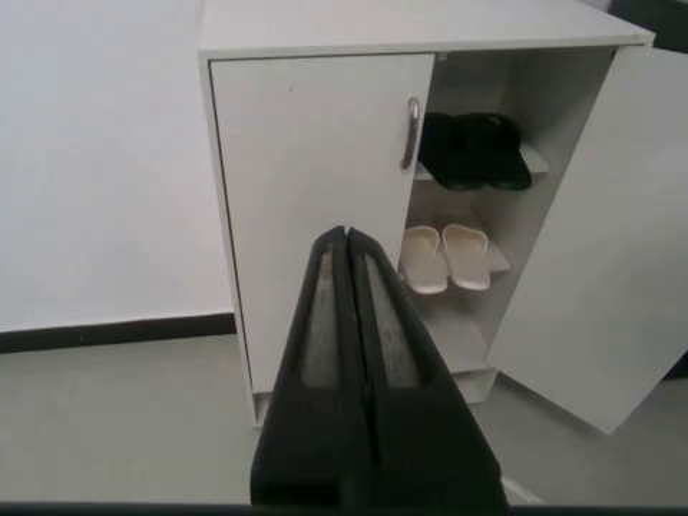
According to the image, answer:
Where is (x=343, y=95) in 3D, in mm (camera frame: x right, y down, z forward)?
(-1, -175, 509)

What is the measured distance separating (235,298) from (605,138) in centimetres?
53.0

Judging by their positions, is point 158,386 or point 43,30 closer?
point 43,30

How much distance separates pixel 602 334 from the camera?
767 millimetres

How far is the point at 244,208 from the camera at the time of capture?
1.877 feet

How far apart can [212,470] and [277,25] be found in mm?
796

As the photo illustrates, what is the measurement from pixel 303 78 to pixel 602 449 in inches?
38.17

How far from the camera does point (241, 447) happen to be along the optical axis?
933 mm

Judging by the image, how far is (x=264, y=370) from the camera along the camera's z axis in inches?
31.60

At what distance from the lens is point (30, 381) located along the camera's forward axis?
0.993 metres

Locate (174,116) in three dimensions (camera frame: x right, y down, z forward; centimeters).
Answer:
(-28.3, -23.6, 76.8)

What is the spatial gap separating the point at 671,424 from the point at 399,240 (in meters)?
0.835

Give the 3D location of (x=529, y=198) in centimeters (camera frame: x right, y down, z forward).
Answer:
(30.0, -9.7, 79.0)

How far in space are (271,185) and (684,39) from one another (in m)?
0.597

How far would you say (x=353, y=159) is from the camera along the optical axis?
0.565 m

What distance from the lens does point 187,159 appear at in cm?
82.2

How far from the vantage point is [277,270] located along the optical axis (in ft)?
2.148

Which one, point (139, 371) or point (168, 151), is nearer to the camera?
point (168, 151)

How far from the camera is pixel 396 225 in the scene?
65.2 cm

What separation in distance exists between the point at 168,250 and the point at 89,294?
8.54 inches
